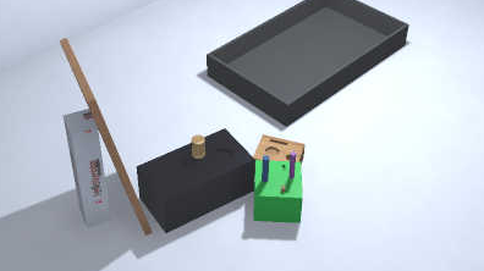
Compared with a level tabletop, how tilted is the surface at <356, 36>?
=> approximately 0 degrees
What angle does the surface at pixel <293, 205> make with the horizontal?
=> approximately 90 degrees
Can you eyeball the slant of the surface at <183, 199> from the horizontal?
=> approximately 89 degrees
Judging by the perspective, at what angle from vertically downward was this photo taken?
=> approximately 47 degrees
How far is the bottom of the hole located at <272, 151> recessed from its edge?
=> approximately 0.5 cm
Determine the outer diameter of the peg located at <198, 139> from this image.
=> approximately 1.8 cm
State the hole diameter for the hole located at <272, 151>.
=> approximately 2.1 cm
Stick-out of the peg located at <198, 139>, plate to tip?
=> approximately 2.8 cm
